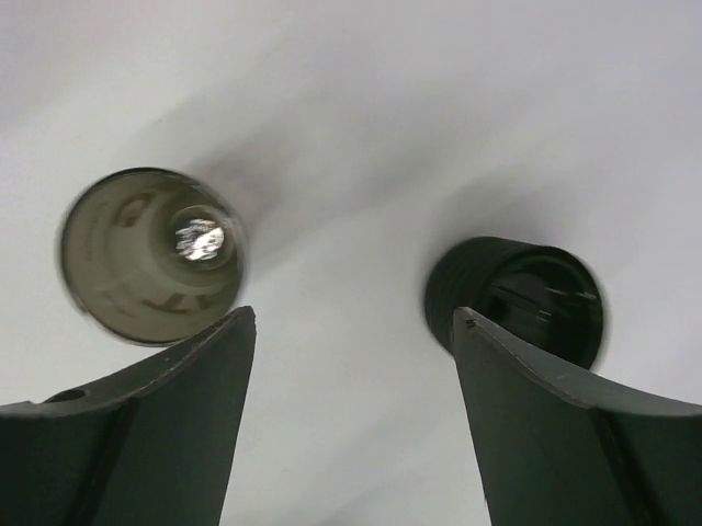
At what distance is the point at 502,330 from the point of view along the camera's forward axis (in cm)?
11.3

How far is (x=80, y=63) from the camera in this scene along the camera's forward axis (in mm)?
268

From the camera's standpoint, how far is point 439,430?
342mm

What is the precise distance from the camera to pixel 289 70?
0.922 ft

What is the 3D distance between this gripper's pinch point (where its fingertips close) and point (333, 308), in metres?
0.166

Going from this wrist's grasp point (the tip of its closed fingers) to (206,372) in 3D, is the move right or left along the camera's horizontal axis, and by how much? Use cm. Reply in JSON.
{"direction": "left", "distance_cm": 3.4}

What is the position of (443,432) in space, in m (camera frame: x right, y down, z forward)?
(0.070, 0.133, 0.342)

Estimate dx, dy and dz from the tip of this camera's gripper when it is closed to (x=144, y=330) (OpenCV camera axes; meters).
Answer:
(-0.107, 0.016, 0.069)

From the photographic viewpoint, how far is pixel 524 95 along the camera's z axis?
0.299 metres

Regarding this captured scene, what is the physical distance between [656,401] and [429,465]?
1.019 feet

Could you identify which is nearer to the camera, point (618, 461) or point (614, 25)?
point (618, 461)

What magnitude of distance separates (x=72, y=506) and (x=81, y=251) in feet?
0.614

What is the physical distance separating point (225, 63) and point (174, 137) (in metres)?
0.059

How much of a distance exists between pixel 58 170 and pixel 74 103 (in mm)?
44

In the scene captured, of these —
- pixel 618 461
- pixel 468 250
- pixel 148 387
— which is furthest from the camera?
pixel 468 250

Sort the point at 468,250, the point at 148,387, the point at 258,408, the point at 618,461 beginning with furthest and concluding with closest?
the point at 258,408, the point at 468,250, the point at 148,387, the point at 618,461

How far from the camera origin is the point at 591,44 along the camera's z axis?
0.973 feet

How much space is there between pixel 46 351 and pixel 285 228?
0.624 feet

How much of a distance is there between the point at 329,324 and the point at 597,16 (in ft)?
0.939

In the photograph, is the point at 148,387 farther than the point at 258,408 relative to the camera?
No

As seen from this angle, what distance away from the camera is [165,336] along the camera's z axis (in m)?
0.215

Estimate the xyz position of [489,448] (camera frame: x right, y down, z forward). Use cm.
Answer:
(3.4, 4.7, 10.9)

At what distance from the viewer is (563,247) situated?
1.059ft

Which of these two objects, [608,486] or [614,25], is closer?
[608,486]

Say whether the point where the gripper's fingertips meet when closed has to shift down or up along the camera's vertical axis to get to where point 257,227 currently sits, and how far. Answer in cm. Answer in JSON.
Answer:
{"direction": "up", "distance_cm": 4.4}

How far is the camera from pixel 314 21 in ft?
0.908

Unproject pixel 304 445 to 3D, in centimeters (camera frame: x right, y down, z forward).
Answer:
(-4.0, 14.0, 33.3)
